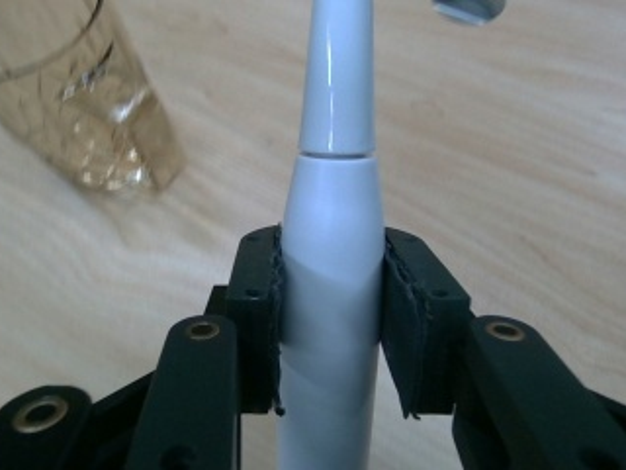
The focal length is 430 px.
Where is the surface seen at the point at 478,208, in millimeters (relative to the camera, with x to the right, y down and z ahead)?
(92, -15, 242)

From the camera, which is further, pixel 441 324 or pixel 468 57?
pixel 468 57

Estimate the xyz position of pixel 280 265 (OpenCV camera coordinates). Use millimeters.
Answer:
(-7, 7, 92)

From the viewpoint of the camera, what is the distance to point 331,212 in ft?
0.28

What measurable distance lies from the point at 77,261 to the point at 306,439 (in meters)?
0.19

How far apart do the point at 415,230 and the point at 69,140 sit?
18.1 cm

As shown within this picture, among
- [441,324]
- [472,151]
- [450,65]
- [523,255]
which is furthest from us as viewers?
[450,65]

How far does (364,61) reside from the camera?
0.273 feet

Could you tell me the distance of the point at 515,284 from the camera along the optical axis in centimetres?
22.6

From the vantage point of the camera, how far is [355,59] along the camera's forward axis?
82 mm

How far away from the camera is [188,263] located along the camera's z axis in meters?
0.23

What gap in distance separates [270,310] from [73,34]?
0.22m

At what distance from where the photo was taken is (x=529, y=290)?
0.23m

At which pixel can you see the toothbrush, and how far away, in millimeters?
[331, 243], 86 millimeters

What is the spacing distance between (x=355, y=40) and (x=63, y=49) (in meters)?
0.13

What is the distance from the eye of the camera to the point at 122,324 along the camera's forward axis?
218mm

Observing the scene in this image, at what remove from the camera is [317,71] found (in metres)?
0.08

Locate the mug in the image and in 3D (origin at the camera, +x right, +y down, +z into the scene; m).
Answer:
[53, 89], at (-0.103, -0.058, 0.163)

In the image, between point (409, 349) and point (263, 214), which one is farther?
point (263, 214)
